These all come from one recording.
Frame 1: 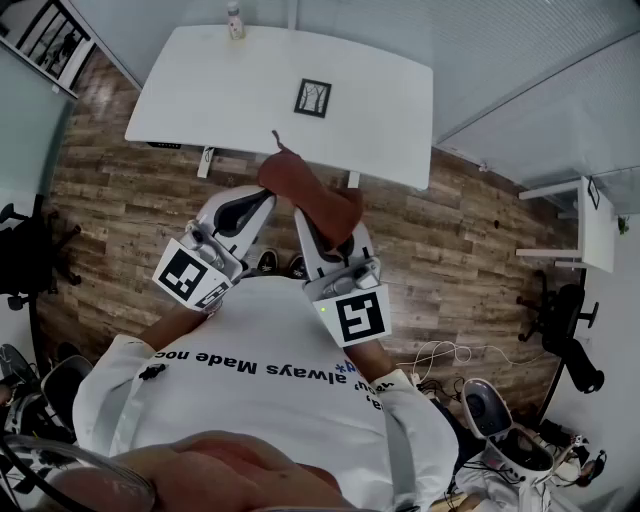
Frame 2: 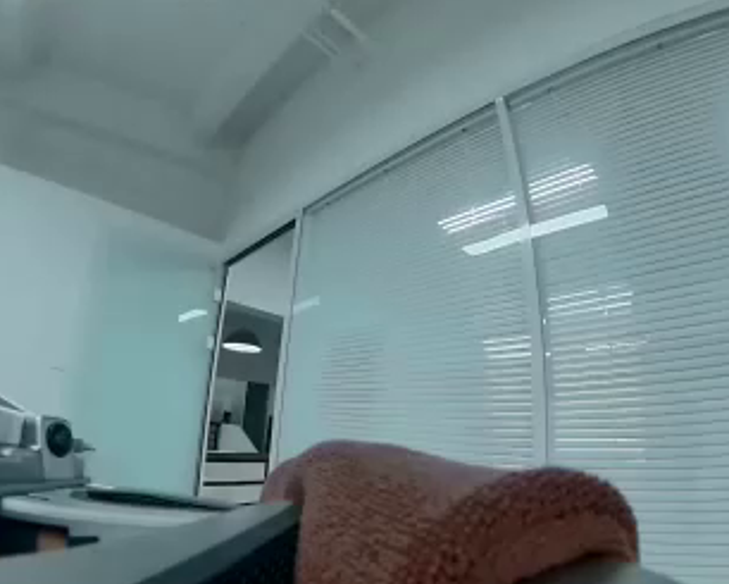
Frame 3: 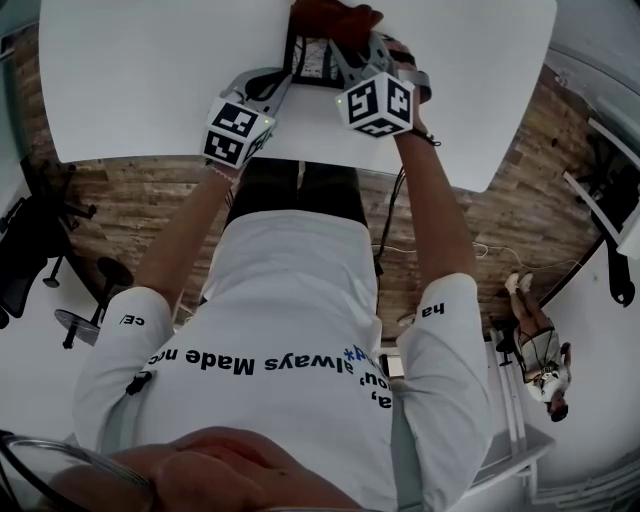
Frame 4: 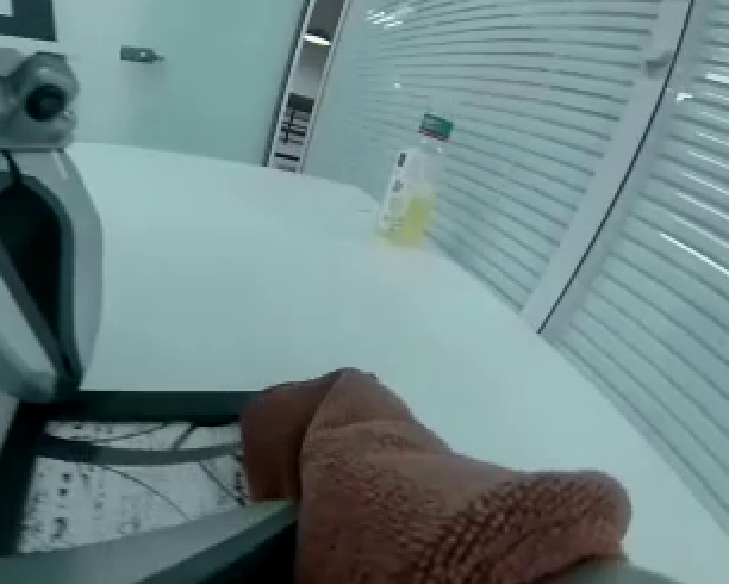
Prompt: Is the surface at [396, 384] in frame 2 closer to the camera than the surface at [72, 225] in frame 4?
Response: no

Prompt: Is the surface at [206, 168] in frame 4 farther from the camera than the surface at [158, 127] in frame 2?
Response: no

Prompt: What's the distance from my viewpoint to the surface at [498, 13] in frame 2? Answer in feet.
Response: about 3.9ft

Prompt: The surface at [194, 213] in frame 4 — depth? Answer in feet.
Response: about 1.3ft

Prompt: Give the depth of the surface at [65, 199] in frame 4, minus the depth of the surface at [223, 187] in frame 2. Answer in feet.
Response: -7.5ft

